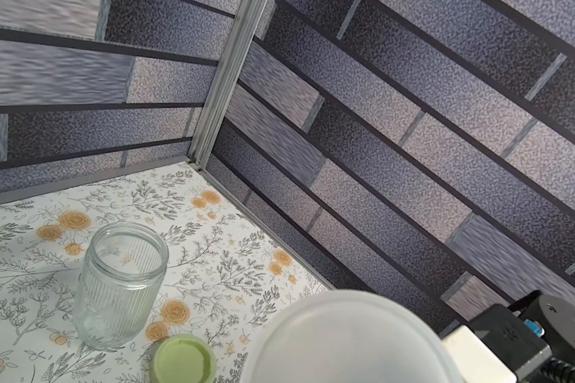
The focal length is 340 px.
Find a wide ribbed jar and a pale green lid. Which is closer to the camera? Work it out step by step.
Wide ribbed jar: pixel (125, 264), depth ≈ 34.9 cm
Pale green lid: pixel (183, 363), depth ≈ 43.5 cm
Depths: 34.9 < 43.5
Closer: wide ribbed jar
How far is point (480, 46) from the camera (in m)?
0.552
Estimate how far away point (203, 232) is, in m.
0.642
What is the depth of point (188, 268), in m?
0.562
